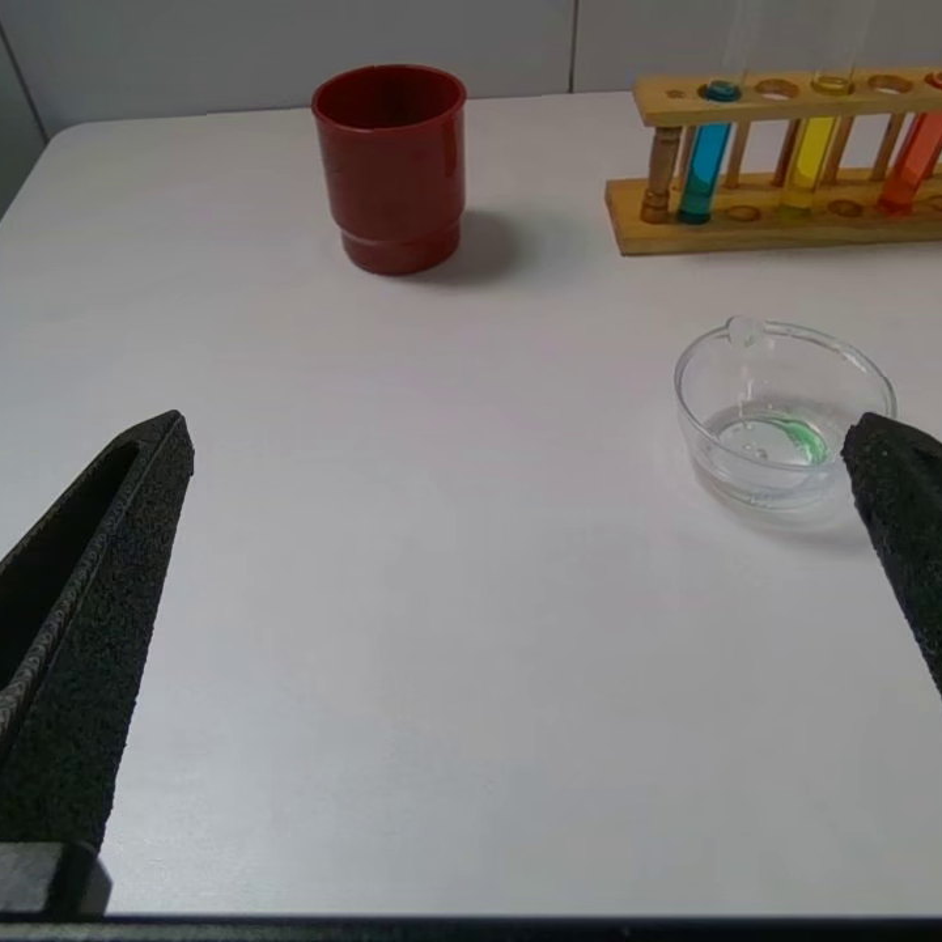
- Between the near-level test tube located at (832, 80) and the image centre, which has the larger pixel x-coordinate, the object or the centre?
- The object.
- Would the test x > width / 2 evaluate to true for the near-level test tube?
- Yes.
